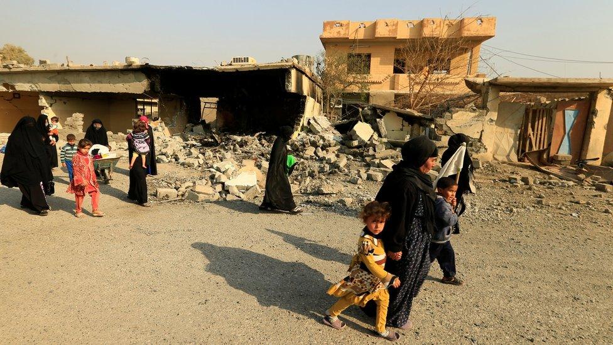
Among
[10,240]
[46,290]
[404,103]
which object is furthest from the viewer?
[404,103]

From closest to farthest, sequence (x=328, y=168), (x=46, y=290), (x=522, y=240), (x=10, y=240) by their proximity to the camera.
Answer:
(x=46, y=290) < (x=10, y=240) < (x=522, y=240) < (x=328, y=168)

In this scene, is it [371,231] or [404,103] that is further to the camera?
[404,103]

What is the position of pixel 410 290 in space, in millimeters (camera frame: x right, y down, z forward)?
(778, 884, 2461)

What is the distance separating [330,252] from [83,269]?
2643 millimetres

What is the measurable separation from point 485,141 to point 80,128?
588 inches

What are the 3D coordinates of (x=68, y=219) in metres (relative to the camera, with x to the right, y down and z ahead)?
(-3.44, 0.67, 4.75)

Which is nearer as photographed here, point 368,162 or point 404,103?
point 368,162

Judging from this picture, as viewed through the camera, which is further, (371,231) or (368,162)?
(368,162)

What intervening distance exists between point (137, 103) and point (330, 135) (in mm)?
10209

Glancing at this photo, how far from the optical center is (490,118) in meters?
9.66

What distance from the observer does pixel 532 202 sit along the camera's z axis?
6.61 m

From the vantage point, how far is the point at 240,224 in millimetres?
4910

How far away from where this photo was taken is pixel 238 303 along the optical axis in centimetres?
284

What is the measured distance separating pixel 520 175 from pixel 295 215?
22.2ft

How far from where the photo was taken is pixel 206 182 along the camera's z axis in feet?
23.1

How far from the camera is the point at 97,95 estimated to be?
15227 mm

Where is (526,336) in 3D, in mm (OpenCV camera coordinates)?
(1685, 1258, 2523)

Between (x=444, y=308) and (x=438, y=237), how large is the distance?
24.0 inches

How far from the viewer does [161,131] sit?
41.9 feet

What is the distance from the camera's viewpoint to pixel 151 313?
2.64 metres

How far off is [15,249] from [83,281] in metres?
1.36

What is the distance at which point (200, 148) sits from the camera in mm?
11844
